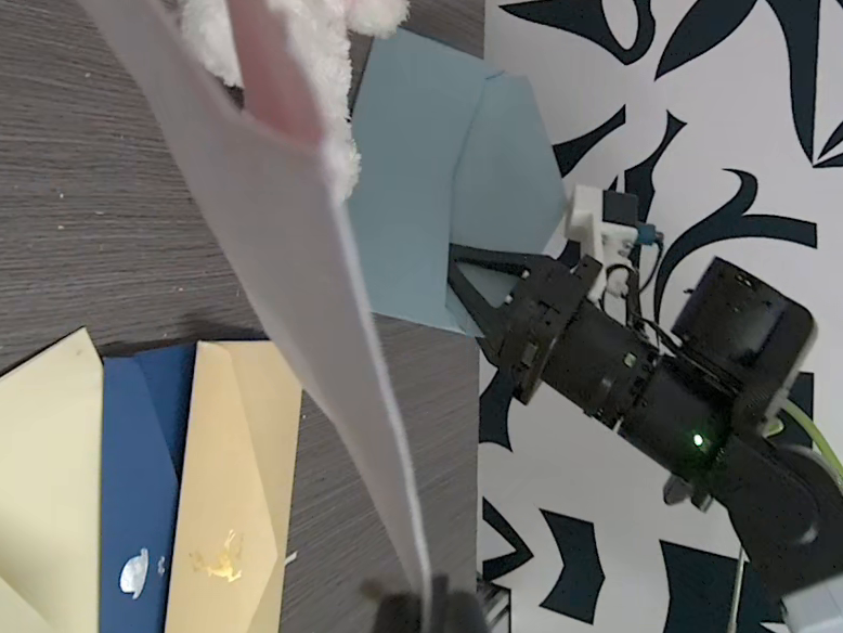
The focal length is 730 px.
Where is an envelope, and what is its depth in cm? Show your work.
Position in the image: (234, 483)
Opposite edges: (172, 562), (282, 575)
Span in pixels = sqrt((282 - 172)^2 + (575 - 562)^2) = 111 px
Real span: about 6.0 cm
Depth = focal length * real span / span in pixels = 730 * 6.0 / 111 = 39.5 cm
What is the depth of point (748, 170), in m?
0.651
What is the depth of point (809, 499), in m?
0.365
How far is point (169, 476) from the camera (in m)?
0.395
